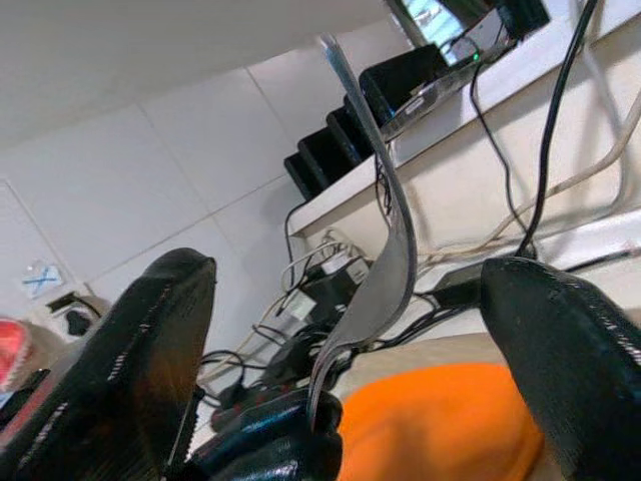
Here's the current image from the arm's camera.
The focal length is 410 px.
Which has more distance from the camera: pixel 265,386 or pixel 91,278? pixel 91,278
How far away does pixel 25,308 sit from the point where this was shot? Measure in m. 0.701 meters
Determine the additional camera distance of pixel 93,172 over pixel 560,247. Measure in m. 0.356 meters
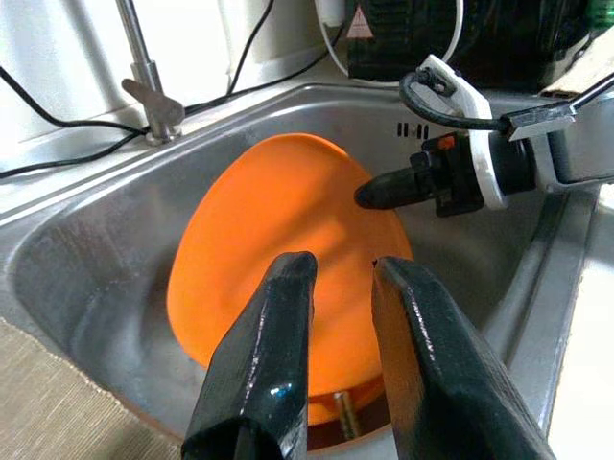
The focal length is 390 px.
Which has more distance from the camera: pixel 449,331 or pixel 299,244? pixel 299,244
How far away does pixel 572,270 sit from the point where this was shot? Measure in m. 0.215 meters
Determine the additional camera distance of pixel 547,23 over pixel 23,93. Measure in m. 0.113 meters
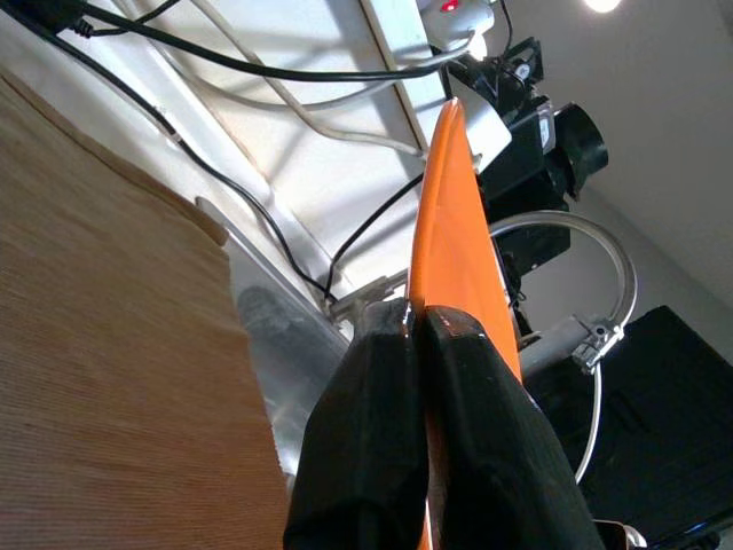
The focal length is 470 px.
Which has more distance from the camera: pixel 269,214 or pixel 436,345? pixel 269,214
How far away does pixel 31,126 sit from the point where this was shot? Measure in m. 0.221 meters
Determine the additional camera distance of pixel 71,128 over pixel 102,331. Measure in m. 0.062 meters
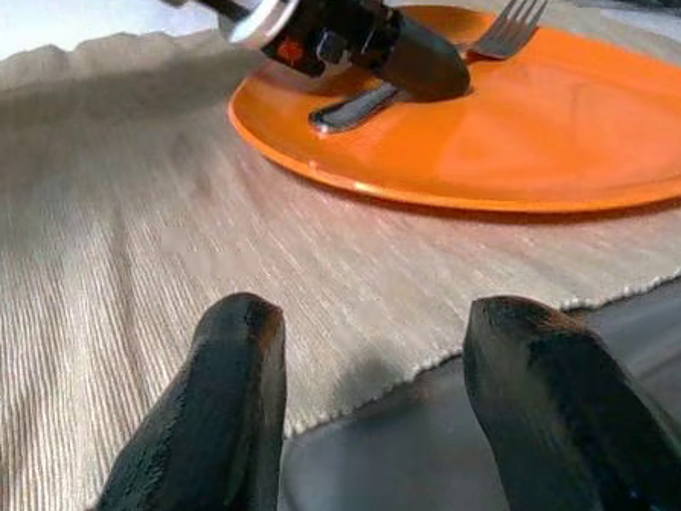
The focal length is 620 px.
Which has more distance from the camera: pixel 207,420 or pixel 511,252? pixel 511,252
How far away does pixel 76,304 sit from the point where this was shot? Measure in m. 0.181 meters
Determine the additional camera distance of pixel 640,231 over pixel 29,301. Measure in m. 0.030 meters
